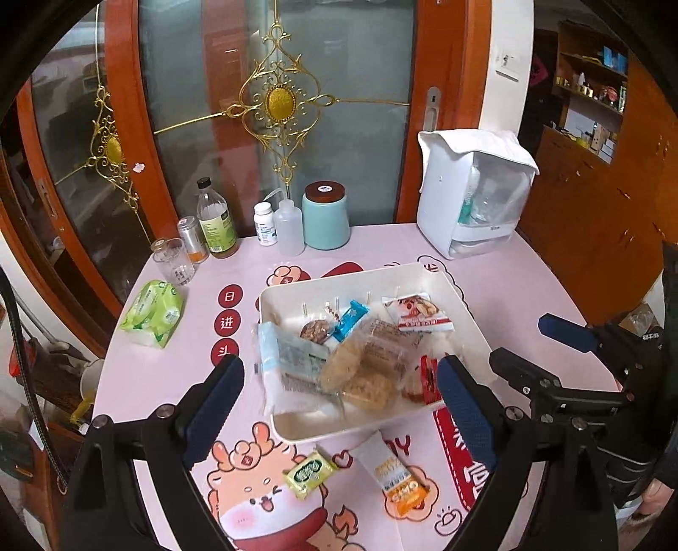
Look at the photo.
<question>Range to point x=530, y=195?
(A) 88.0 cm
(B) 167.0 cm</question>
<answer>B</answer>
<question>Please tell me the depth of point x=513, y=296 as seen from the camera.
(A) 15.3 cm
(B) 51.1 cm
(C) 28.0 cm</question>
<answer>B</answer>
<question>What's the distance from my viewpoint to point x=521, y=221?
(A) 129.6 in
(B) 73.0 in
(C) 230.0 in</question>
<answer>B</answer>
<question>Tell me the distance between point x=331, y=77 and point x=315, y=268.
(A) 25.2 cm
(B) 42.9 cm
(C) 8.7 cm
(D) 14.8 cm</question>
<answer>B</answer>
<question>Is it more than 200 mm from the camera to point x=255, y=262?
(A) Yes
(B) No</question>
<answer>A</answer>
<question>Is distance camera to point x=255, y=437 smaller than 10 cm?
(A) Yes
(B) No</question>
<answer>B</answer>
